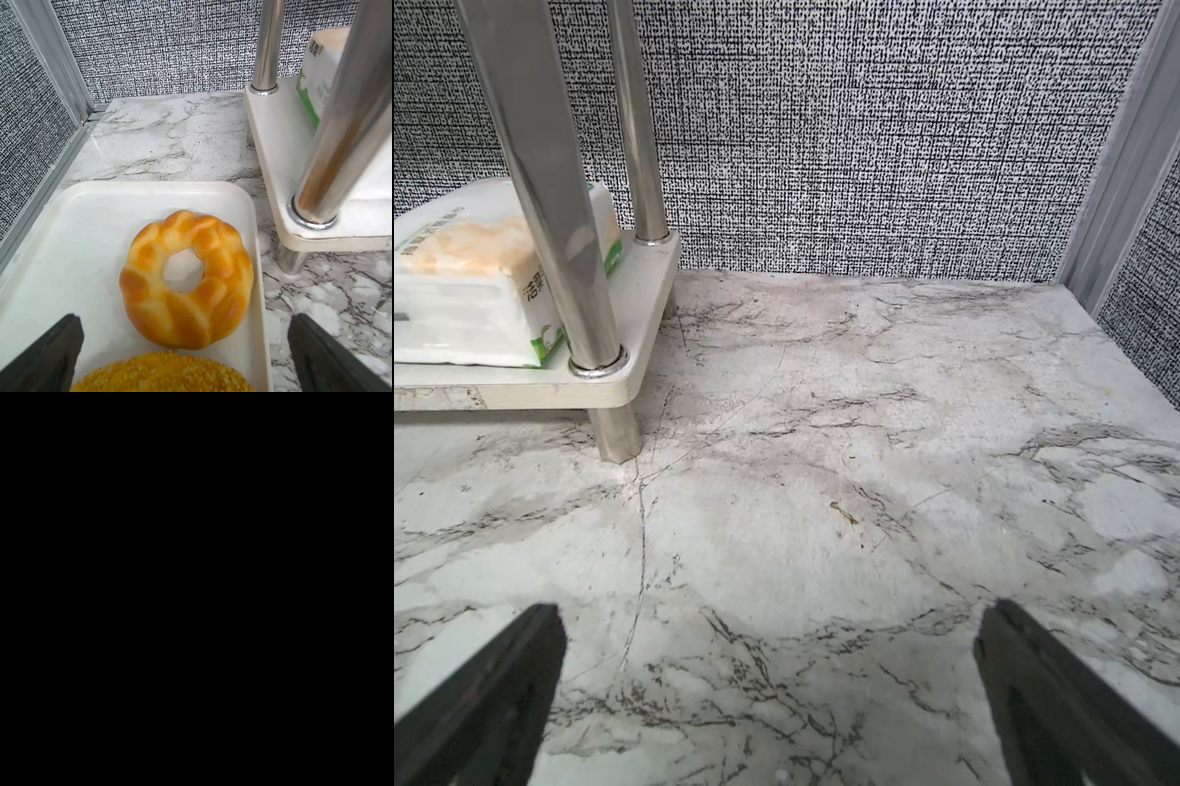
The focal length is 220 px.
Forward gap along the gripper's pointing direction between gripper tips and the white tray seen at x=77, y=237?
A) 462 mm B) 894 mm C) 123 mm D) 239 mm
C
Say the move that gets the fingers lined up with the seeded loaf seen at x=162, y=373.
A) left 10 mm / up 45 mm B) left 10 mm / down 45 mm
B
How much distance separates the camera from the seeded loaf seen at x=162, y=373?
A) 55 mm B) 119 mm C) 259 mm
B
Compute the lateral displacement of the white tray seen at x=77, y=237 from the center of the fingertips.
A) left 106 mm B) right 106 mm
A
